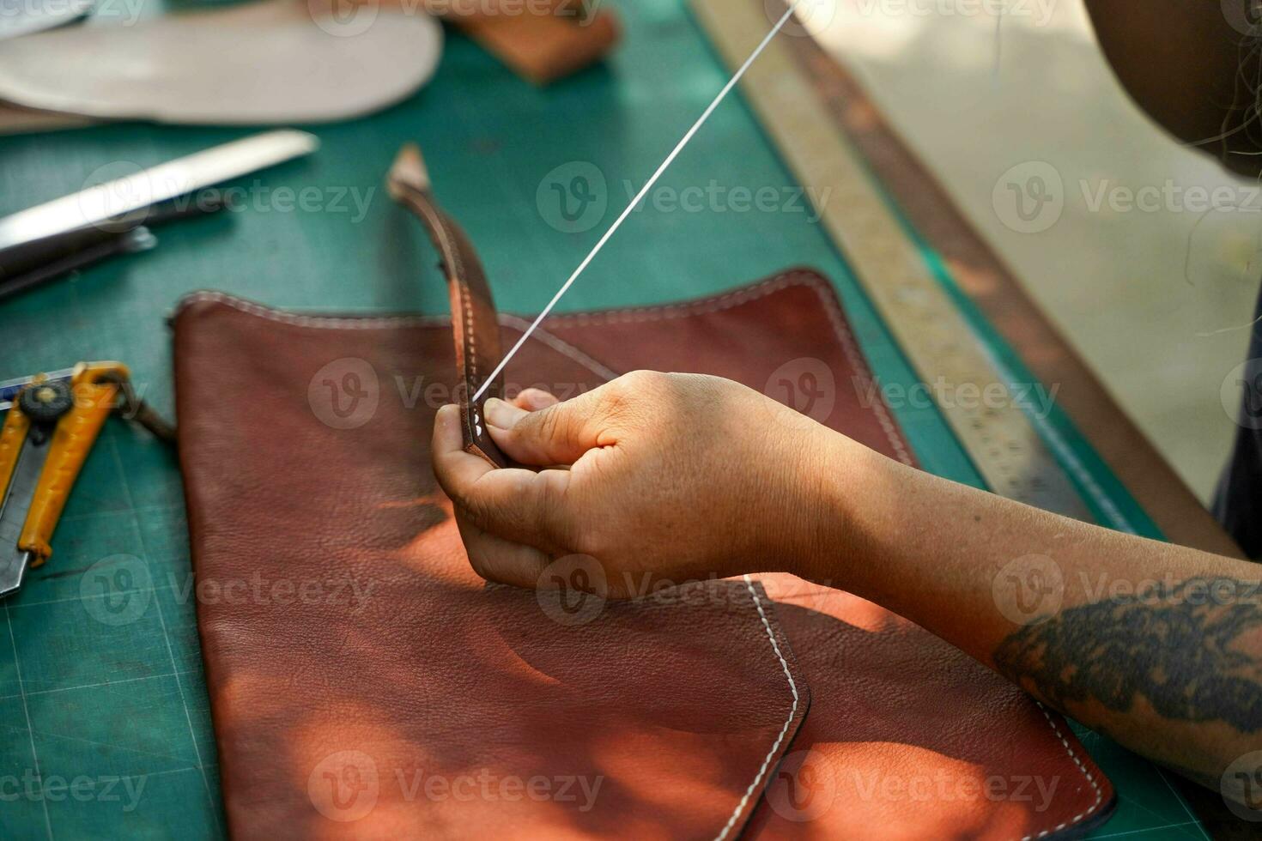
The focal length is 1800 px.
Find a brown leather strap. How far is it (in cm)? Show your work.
Location: (464, 299)
Edges: (413, 145), (504, 465)
Span in the image = sqrt((504 - 413)**2 + (465 - 145)**2) = 333 px
Actual span ~ 12.5 cm
Depth = focal length * actual span / span in the image = 1800 * 12.5 / 333 = 67.6 cm
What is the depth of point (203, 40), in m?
0.92
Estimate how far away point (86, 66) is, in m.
0.89
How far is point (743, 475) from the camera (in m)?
0.60
